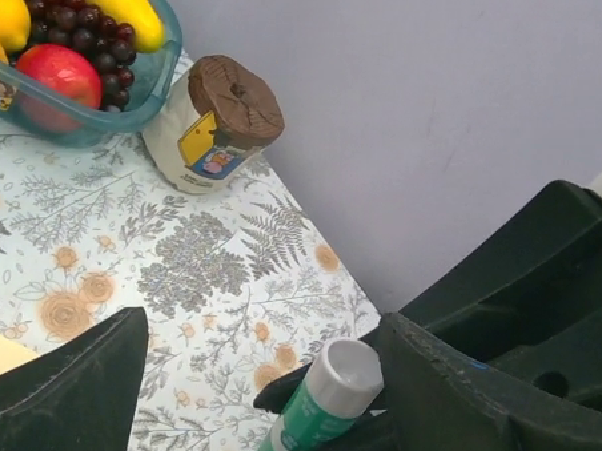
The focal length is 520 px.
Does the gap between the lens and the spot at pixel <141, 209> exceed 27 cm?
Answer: Yep
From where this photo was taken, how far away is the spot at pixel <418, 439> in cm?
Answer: 10.8
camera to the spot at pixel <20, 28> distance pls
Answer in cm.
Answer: 48.8
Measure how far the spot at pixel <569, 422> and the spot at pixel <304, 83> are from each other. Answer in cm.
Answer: 66.7
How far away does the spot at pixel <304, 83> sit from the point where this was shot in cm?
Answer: 70.5
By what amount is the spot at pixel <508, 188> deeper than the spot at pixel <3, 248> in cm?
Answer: 19.9
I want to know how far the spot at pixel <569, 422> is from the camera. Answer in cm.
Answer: 7.4
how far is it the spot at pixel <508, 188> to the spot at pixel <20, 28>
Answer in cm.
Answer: 54.3
